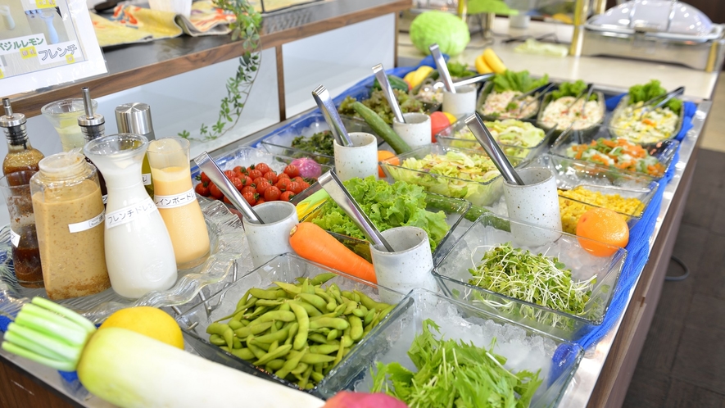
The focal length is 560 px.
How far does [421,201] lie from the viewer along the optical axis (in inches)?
51.4

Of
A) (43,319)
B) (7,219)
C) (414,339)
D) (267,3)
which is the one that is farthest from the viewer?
(267,3)

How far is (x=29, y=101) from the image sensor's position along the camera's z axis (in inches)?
45.0

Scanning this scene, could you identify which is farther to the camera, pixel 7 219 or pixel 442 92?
pixel 442 92

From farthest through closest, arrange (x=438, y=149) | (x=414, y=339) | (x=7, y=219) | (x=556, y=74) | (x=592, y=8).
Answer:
(x=592, y=8) → (x=556, y=74) → (x=438, y=149) → (x=7, y=219) → (x=414, y=339)

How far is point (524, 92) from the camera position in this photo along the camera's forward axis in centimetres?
223

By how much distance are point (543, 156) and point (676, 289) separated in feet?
4.72

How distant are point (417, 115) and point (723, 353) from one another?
1.58 m

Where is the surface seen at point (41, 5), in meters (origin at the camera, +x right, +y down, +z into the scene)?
(-0.65, -0.40, 1.13)

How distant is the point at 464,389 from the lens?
77 centimetres

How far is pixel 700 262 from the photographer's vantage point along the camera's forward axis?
2.77 m

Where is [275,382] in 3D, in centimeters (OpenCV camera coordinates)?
(-13, 26, 81)

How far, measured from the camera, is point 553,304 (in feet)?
3.33

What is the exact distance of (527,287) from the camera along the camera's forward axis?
103 centimetres

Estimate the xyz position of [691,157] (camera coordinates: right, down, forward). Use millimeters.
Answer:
(1140, -161, 1930)

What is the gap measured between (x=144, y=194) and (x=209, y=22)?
956 mm

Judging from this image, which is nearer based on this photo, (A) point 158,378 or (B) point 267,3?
(A) point 158,378

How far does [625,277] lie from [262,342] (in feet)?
2.30

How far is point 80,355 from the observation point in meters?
0.77

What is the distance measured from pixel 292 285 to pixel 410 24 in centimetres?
254

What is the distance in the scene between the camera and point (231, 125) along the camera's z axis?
184 centimetres

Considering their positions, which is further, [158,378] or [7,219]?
[7,219]

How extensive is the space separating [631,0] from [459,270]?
95.7 inches
